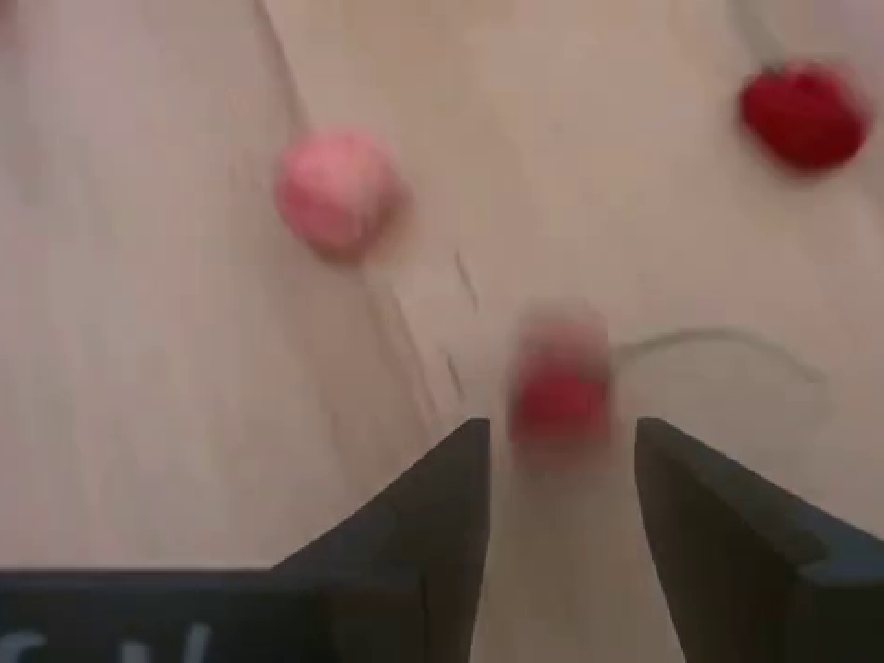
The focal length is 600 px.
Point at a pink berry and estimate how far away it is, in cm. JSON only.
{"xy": [336, 188], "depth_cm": 12.4}
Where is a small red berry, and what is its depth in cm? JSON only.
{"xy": [560, 391], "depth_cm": 12.7}
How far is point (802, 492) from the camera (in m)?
0.121
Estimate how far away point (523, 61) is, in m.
0.149
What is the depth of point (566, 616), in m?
0.119
